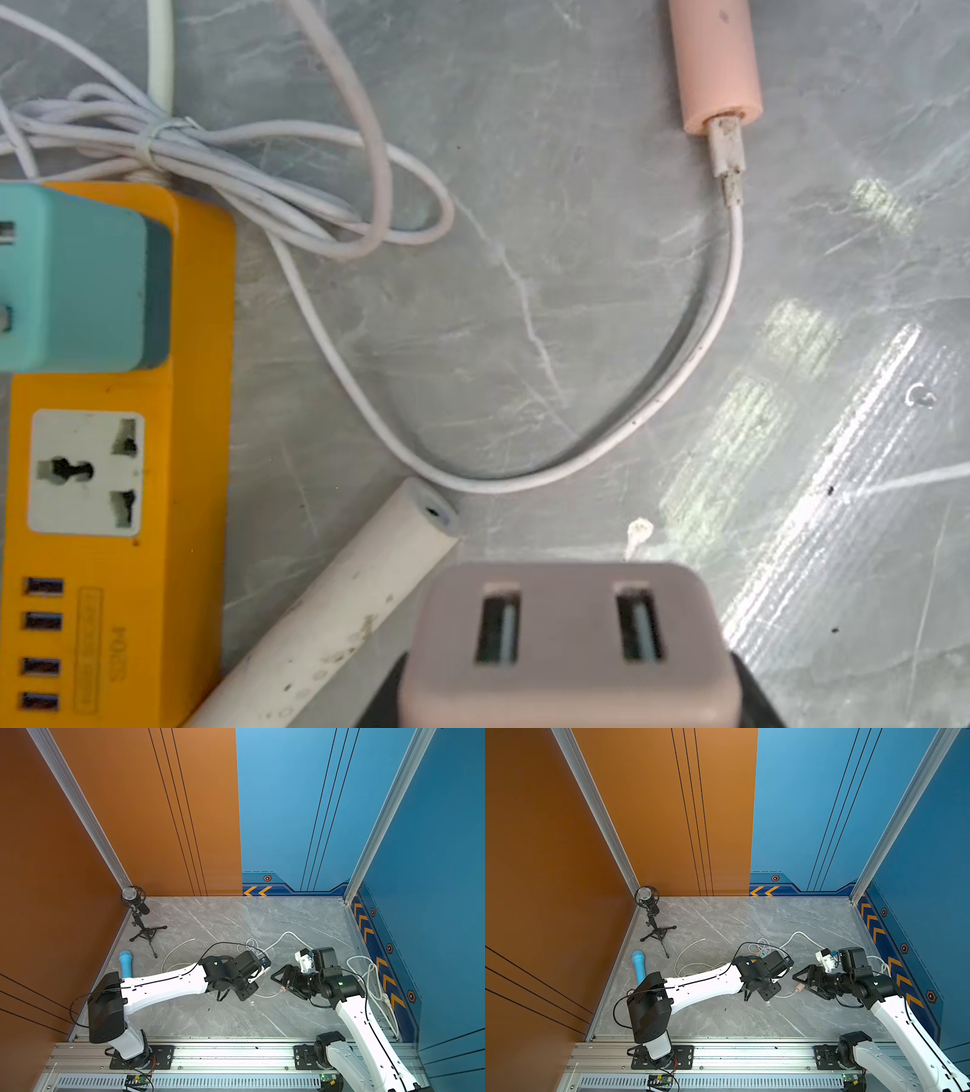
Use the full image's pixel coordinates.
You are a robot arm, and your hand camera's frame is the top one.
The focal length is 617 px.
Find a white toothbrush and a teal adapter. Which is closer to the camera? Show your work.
White toothbrush: pixel (292, 664), depth ≈ 18.7 cm
Teal adapter: pixel (46, 276), depth ≈ 13.6 cm
Depths: 13.6 < 18.7
Answer: teal adapter
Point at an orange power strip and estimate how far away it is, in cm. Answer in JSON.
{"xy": [123, 481], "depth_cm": 18.1}
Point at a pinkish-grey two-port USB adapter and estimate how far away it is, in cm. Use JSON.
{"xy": [570, 701], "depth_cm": 6.8}
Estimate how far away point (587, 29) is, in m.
0.21
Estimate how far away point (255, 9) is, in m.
0.21
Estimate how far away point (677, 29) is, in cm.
19.5
